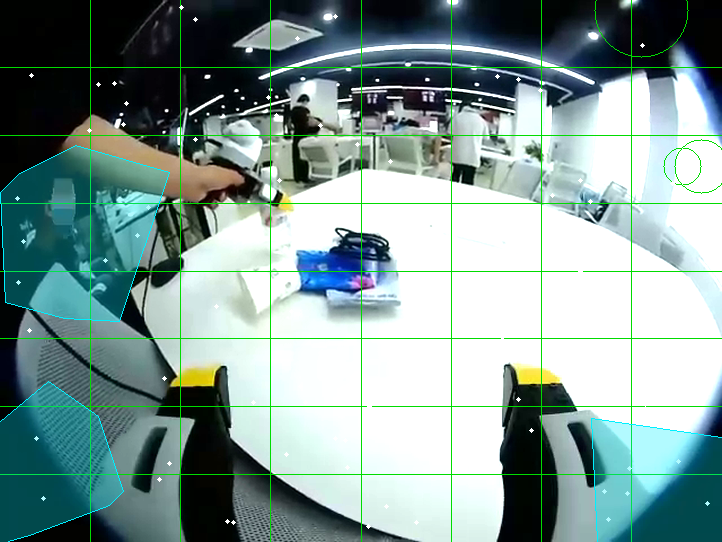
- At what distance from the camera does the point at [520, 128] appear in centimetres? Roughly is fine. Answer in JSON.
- {"estimate_cm": 381}
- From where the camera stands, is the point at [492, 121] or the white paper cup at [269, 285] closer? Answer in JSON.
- {"estimate": "white paper cup at [269, 285]"}
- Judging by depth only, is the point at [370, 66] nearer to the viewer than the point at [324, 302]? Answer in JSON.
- {"estimate": false}
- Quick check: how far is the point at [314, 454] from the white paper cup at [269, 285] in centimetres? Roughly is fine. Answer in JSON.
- {"estimate_cm": 23}
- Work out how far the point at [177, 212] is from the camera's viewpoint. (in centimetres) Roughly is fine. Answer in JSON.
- {"estimate_cm": 123}
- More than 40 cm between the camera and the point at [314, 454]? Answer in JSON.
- {"estimate": false}
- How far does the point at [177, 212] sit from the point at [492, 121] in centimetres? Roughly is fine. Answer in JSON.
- {"estimate_cm": 635}
